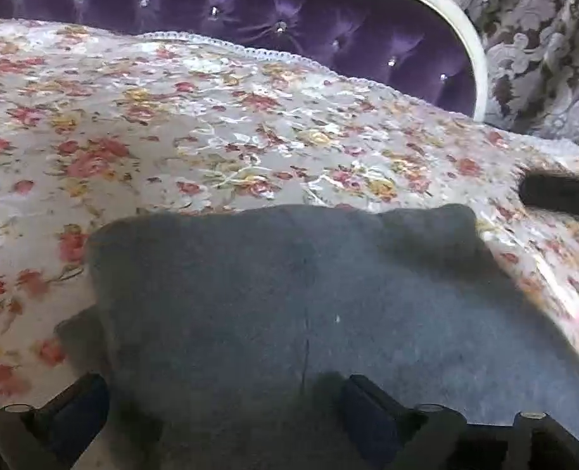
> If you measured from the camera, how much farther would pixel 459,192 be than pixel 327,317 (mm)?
roughly 251 mm
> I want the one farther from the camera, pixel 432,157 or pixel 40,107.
pixel 432,157
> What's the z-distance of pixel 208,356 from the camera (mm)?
roughly 143 mm
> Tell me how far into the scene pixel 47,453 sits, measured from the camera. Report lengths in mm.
roughly 70 mm
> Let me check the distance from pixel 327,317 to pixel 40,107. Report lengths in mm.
roughly 272 mm
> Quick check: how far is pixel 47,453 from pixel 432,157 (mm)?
roughly 471 mm
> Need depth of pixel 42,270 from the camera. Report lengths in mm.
roughly 191 mm
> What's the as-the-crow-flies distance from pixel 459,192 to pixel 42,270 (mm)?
roughly 359 mm
